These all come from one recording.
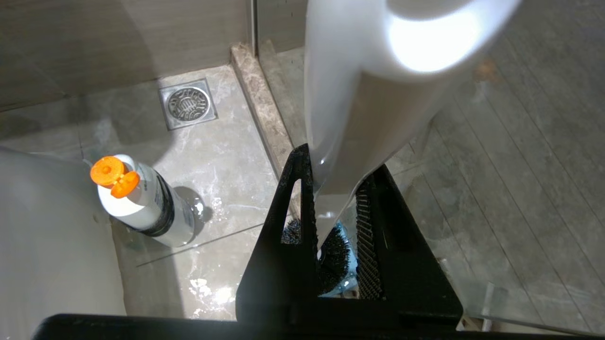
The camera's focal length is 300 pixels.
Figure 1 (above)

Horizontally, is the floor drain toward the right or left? left
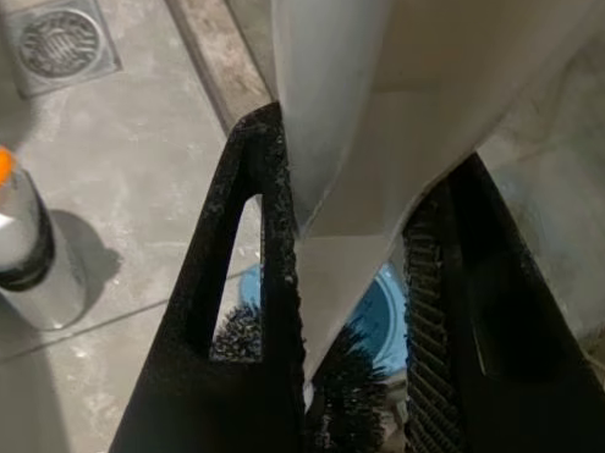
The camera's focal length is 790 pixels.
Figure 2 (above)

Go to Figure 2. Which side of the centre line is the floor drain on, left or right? left
